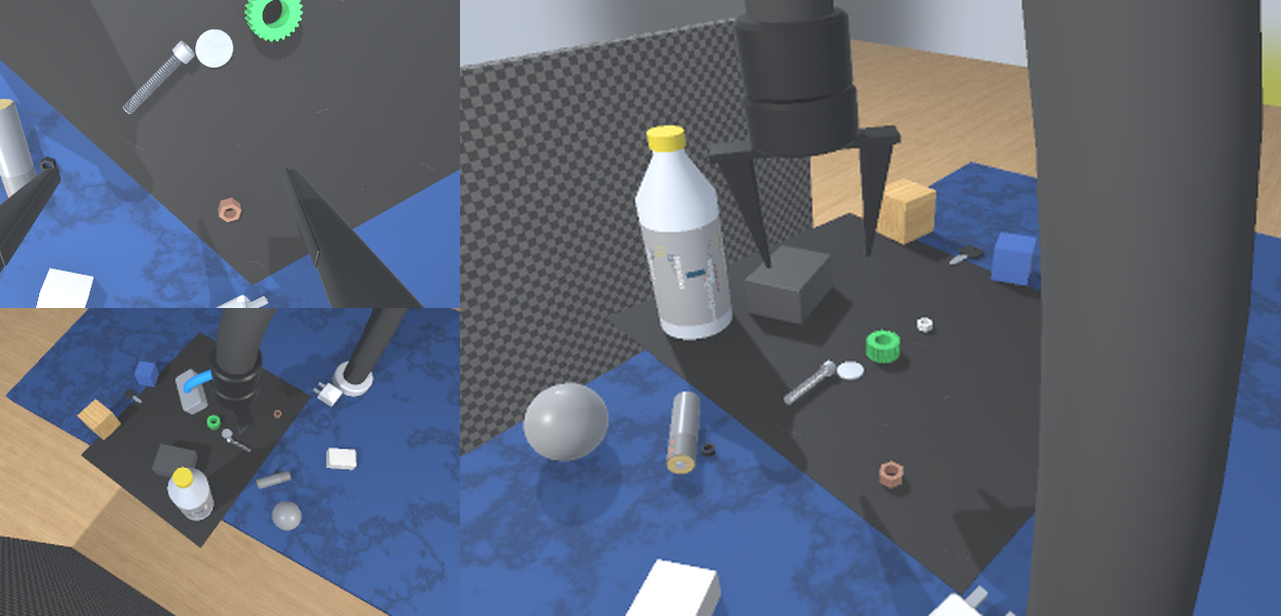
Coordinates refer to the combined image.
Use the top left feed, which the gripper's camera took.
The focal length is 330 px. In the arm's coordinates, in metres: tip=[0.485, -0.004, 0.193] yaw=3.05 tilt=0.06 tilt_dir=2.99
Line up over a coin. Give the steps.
Coin: at (214, 47)
Going straight down, the gripper lands at: (176, 65)
Offset right in the image ≈ 0.024 m
Offset up in the image ≈ 0.012 m
Image right, in the arm's axes = (cos(yaw), sin(yaw)) = (cos(3.05), sin(3.05)) = (-0.996, 0.091)
Image up, in the arm's axes = (-sin(yaw), cos(yaw)) = (-0.091, -0.996)
Move = offset right × image right + offset up × image up = 0.024 × (-0.996, 0.091) + 0.012 × (-0.091, -0.996) = (-0.025, -0.010) m
Goal = tip + move = (0.485, -0.004) + (-0.025, -0.010) = (0.460, -0.014) m
Distance to move = √((-0.025)² + (-0.010)²) = 0.027 m
Lined up already (within 0.02 m)? 0.027 ≥ 0.02, so no
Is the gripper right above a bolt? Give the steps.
Bolt: at (160, 76)
Going straight down, the gripper lands at: (176, 65)
Offset right in the image ≈ -0.010 m
Offset up in the image ≈ -0.004 m
Image right, in the arm's axes = (cos(yaw), sin(yaw)) = (cos(3.05), sin(3.05)) = (-0.996, 0.091)
Image up, in the arm's axes = (-sin(yaw), cos(yaw)) = (-0.091, -0.996)
Move = offset right × image right + offset up × image up = -0.010 × (-0.996, 0.091) + (-0.004) × (-0.091, -0.996) = (0.010, 0.003) m
Goal = tip + move = (0.485, -0.004) + (0.010, 0.003) = (0.495, -0.001) m
Distance to move = √(0.010² + 0.003²) = 0.010 m
Lined up (within 0.02 m)? 0.010 < 0.02, so yes
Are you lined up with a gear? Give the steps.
Gear: at (285, 17)
Going straight down, the gripper lands at: (176, 65)
Offset right in the image ≈ 0.064 m
Offset up in the image ≈ 0.031 m
Image right, in the arm's axes = (cos(yaw), sin(yaw)) = (cos(3.05), sin(3.05)) = (-0.996, 0.091)
Image up, in the arm's axes = (-sin(yaw), cos(yaw)) = (-0.091, -0.996)
Move = offset right × image right + offset up × image up = 0.064 × (-0.996, 0.091) + 0.031 × (-0.091, -0.996) = (-0.067, -0.025) m
Goal = tip + move = (0.485, -0.004) + (-0.067, -0.025) = (0.418, -0.029) m
Distance to move = √((-0.067)² + (-0.025)²) = 0.072 m
Lined up (within 0.02 m)? 0.072 ≥ 0.02, so no
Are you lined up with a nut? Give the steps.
Nut: at (48, 161)
Going straight down, the gripper lands at: (176, 65)
Offset right in the image ≈ -0.092 m
Offset up in the image ≈ -0.067 m
Image right, in the arm's axes = (cos(yaw), sin(yaw)) = (cos(3.05), sin(3.05)) = (-0.996, 0.091)
Image up, in the arm's axes = (-sin(yaw), cos(yaw)) = (-0.091, -0.996)
Move = offset right × image right + offset up × image up = -0.092 × (-0.996, 0.091) + (-0.067) × (-0.091, -0.996) = (0.098, 0.058) m
Goal = tip + move = (0.485, -0.004) + (0.098, 0.058) = (0.583, 0.054) m
Distance to move = √(0.098² + 0.058²) = 0.114 m
Lined up (within 0.02 m)? 0.114 ≥ 0.02, so no
